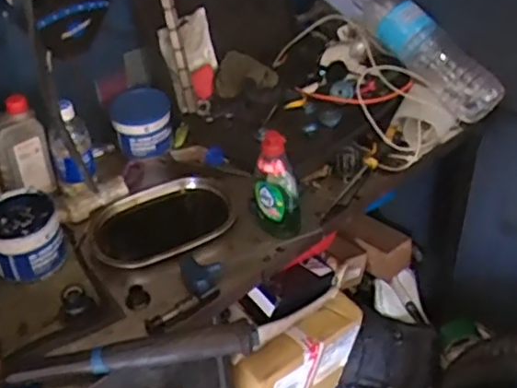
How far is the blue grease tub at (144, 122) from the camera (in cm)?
107.7
